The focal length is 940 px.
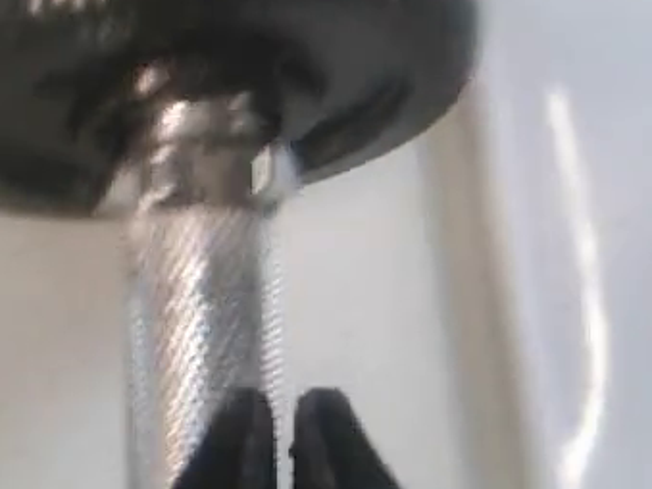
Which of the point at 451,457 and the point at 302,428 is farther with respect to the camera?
the point at 451,457

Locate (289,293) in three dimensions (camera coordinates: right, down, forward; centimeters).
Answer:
(-0.8, 1.1, 21.0)

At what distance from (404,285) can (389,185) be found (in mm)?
24

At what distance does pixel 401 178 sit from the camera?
23.2cm

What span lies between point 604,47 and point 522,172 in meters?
0.06

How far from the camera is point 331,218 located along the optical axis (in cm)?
21.8

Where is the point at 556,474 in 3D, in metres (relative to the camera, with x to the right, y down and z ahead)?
(0.062, 0.062, 0.264)

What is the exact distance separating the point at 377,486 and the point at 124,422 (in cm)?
10.7

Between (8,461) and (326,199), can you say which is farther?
(326,199)

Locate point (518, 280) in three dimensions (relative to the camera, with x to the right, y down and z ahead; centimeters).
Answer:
(5.2, 0.9, 26.1)

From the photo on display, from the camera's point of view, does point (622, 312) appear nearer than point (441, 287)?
No

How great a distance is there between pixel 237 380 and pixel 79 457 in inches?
3.25

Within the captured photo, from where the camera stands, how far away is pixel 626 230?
0.29 metres

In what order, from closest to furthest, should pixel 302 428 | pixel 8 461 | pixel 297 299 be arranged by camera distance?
1. pixel 302 428
2. pixel 8 461
3. pixel 297 299

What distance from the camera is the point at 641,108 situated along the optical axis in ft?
1.00

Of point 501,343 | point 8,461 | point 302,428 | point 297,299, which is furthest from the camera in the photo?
point 501,343

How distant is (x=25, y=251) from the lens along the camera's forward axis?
18.0 centimetres

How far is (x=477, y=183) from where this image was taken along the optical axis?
0.25 metres

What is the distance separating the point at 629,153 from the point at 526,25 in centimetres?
5.6

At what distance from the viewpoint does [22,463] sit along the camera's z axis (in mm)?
177

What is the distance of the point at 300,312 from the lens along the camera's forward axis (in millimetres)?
212

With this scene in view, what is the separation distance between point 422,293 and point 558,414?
0.06m

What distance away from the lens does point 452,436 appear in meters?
0.24
